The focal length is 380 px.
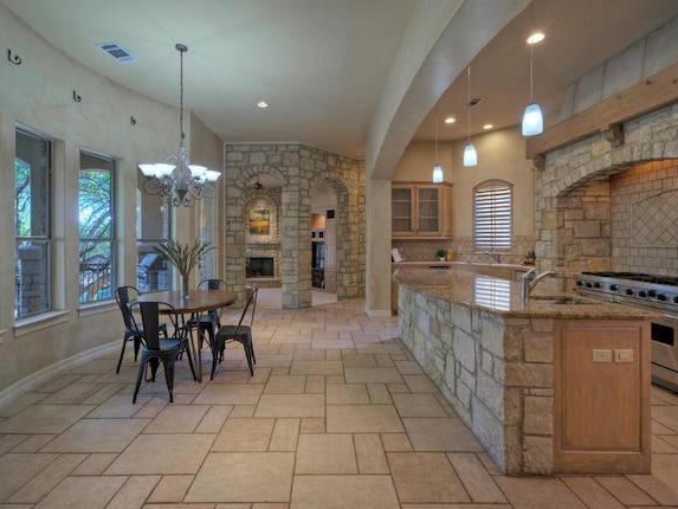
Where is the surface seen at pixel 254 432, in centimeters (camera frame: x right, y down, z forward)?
(-56, 119, 253)

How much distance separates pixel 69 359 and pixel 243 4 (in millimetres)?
3754

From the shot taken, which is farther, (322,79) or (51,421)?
(322,79)

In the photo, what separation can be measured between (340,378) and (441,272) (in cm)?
179

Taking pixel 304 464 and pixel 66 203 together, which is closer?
pixel 304 464

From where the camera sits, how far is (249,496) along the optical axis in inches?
74.7

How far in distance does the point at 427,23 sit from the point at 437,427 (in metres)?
2.80

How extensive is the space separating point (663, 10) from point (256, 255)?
9483mm

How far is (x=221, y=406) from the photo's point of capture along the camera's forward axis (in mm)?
2929

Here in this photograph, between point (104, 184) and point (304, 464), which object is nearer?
point (304, 464)

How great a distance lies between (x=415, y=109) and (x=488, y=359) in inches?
95.4

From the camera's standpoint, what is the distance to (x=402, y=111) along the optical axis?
3.72 meters

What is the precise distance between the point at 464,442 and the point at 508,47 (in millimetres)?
3577

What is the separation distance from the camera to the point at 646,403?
2.13 meters

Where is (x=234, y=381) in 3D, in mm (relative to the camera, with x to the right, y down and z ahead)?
(-952, 1159, 3447)

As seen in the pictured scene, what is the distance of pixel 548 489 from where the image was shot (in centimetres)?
200

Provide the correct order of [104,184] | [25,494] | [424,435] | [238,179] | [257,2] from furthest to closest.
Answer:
[238,179] → [104,184] → [257,2] → [424,435] → [25,494]

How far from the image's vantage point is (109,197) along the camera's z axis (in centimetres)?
459

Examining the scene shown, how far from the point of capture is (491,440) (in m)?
2.27

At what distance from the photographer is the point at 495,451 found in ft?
7.29

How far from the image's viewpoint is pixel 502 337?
215 centimetres

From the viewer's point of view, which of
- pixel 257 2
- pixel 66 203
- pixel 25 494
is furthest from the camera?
pixel 66 203

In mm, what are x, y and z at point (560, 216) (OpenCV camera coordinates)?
(2729, -475, 4796)
